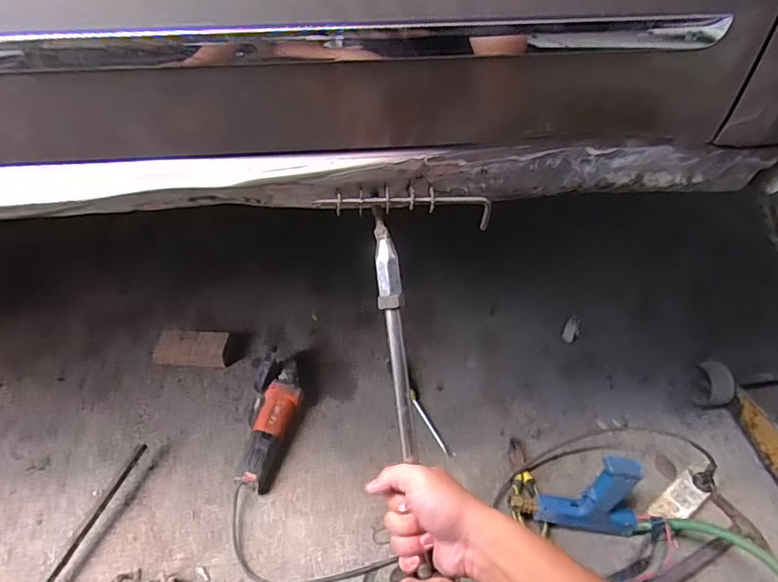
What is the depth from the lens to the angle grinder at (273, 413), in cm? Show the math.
Edges: (286, 359), (259, 494)
True size across the line of sight ≈ 27.2 cm
Size in the image = √((286 - 259)² + (494 - 359)²) = 138 px
Focal length ≈ 500 px
Distance = focal length · true size / size in the image = 500 · 27.2 / 138 = 98.6 cm
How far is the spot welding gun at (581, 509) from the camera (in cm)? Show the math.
Edges: (508, 499), (636, 514)
True size across the line of sight ≈ 21.6 cm
Size in the image = √((636 - 508)² + (514 - 499)²) = 129 px
Distance = focal length · true size / size in the image = 500 · 21.6 / 129 = 83.7 cm
